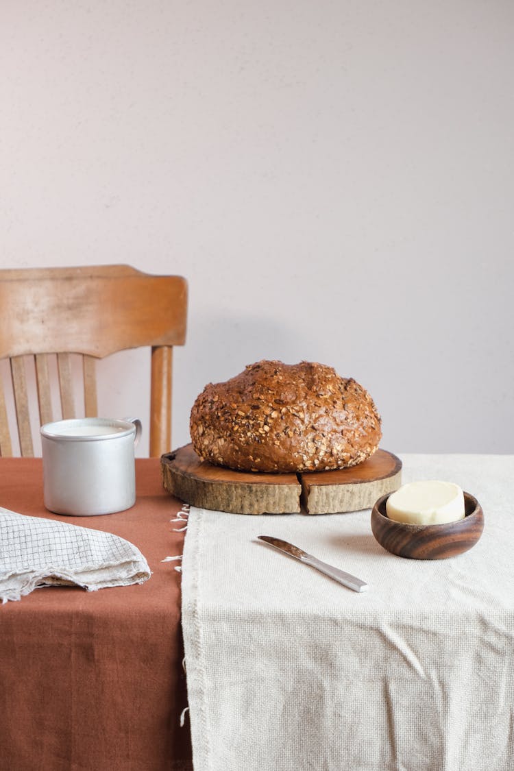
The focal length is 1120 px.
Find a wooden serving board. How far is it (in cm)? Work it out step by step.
Pixel: (279, 486)
Edge pixels: (163, 483), (399, 486)
Size in pixels = √((399 - 163)² + (486 - 483)²) = 236 px
Physical size ≈ 23.4 cm
Depth = focal length × physical size / size in pixels = 1120 × 23.4 / 236 = 111.1 cm
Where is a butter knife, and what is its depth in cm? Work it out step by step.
Pixel: (316, 563)
Edge pixels: (258, 535), (366, 589)
Size in pixels = √((366 - 258)² + (589 - 535)²) = 121 px
Physical size ≈ 10.4 cm
Depth = focal length × physical size / size in pixels = 1120 × 10.4 / 121 = 96.3 cm
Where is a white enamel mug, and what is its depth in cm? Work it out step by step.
Pixel: (89, 464)
Edge pixels: (57, 513), (124, 418)
Size in pixels = √((124 - 57)² + (513 - 418)²) = 116 px
Physical size ≈ 11.5 cm
Depth = focal length × physical size / size in pixels = 1120 × 11.5 / 116 = 111.0 cm
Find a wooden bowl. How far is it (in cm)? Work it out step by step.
Pixel: (428, 534)
Edge pixels: (373, 534), (482, 531)
Size in pixels = √((482 - 373)² + (534 - 531)²) = 109 px
Physical size ≈ 9.5 cm
Depth = focal length × physical size / size in pixels = 1120 × 9.5 / 109 = 97.6 cm
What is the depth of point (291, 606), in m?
0.906
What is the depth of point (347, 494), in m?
1.111
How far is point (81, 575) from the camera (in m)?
0.953
